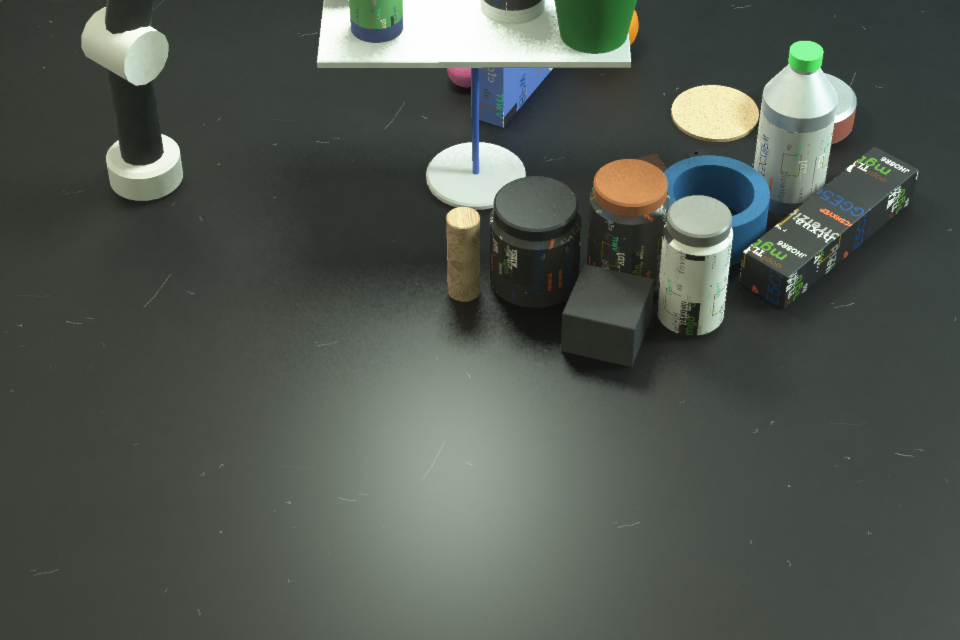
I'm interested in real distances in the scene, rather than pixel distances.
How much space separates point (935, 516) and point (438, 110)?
0.676 meters

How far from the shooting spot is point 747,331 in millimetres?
1728

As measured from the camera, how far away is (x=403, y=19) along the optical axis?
1.743 m

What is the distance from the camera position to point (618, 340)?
167.8 cm

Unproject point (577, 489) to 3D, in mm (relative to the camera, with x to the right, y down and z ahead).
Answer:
(80, 140, 1596)

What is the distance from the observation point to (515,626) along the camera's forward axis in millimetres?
1496

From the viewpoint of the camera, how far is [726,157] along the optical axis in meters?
1.827

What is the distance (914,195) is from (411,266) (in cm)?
49.1

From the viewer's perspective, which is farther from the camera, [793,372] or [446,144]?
[446,144]

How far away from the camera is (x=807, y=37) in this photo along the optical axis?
204.4 cm

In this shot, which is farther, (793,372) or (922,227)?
(922,227)

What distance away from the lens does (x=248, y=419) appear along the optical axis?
1.654m

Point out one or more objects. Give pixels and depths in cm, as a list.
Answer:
- cylinder [463,253]: 171.5 cm
- bottle [796,129]: 176.8 cm

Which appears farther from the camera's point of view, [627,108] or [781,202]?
[627,108]

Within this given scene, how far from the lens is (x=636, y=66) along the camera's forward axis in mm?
2009

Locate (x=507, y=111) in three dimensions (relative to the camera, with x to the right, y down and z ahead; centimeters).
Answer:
(2.7, -20.8, 193.2)

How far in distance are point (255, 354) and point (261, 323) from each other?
1.55 inches

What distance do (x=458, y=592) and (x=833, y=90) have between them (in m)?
0.603
